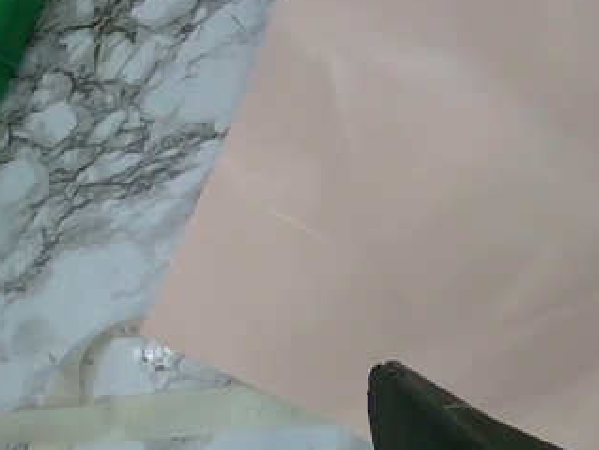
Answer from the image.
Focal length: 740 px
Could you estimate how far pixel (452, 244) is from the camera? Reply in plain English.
The distance from the camera to pixel (452, 244) is 39.1 centimeters.
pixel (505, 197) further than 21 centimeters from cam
yes
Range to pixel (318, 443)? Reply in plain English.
Measured from the camera, pixel (318, 443) is 39.5 centimeters away.
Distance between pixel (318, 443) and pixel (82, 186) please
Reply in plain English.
The actual distance between pixel (318, 443) and pixel (82, 186) is close to 19.5 centimeters.
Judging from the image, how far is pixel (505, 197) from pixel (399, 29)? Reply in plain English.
The actual distance between pixel (505, 197) and pixel (399, 29) is close to 10.1 centimeters.
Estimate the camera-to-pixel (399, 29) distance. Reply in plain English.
The camera is separated from pixel (399, 29) by 39.9 centimeters.
